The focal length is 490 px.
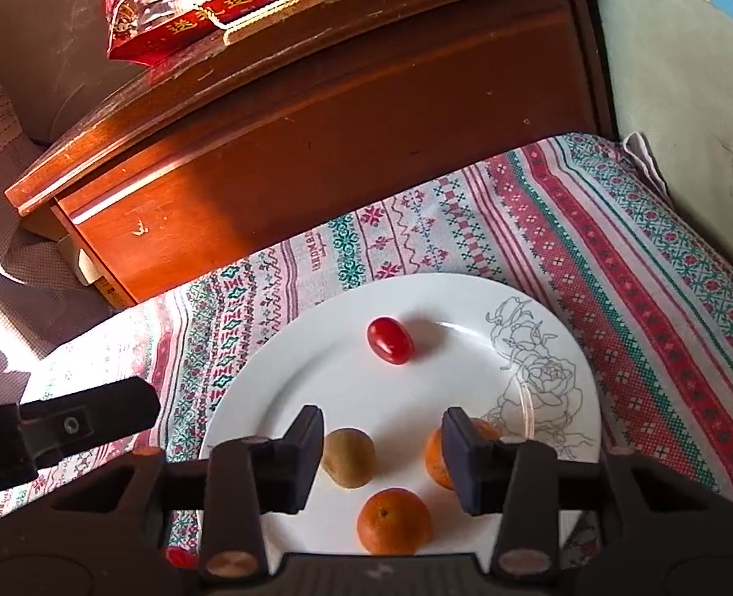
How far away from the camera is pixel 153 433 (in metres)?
0.30

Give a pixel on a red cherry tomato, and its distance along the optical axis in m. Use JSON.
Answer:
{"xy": [390, 341], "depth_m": 0.258}

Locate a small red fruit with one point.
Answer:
[182,556]

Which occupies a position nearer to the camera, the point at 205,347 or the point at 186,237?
the point at 205,347

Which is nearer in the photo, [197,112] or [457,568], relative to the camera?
[457,568]

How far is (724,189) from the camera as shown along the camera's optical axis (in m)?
0.21

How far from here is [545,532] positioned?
0.06 metres

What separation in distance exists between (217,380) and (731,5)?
0.35 meters

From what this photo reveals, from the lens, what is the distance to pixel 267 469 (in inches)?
3.70

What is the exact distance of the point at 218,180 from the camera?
35.8 cm

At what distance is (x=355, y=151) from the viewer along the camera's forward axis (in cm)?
34.8

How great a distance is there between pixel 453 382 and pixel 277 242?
8.27 inches

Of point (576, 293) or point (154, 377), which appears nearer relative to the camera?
point (576, 293)

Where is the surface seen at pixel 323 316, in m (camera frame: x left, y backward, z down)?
(0.026, -0.302, 0.011)

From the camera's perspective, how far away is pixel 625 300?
0.762ft

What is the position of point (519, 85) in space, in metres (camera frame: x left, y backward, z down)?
(-0.107, -0.317, -0.150)

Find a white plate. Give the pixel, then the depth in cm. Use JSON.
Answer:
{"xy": [451, 307], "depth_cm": 27.0}

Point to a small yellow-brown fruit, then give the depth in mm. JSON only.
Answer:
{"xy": [348, 458], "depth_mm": 210}

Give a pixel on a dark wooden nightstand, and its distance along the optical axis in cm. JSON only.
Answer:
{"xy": [332, 119], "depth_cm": 33.0}

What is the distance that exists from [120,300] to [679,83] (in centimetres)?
64.9

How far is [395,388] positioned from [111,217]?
28.3 centimetres

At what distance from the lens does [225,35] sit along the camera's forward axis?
37.0 centimetres
